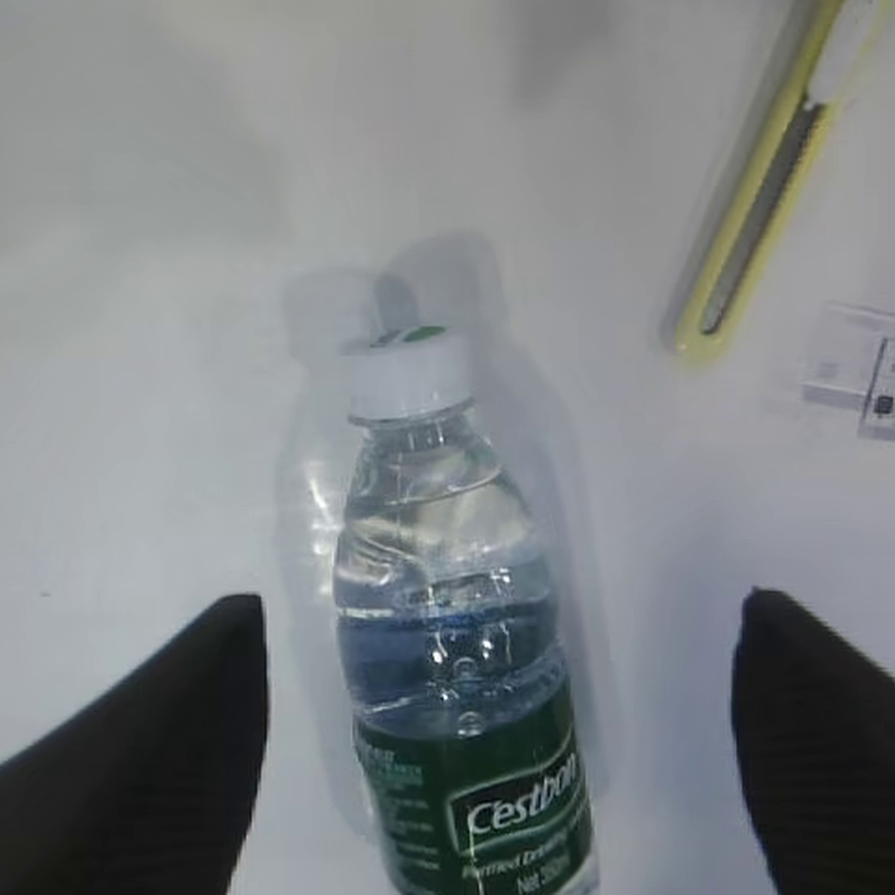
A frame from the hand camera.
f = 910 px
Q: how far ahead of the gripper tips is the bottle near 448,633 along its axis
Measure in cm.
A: About 9.2cm, forward only.
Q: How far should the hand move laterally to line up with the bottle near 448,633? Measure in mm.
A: Roughly 12mm left for the bottle near 448,633.
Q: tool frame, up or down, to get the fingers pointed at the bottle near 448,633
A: Move the gripper down.
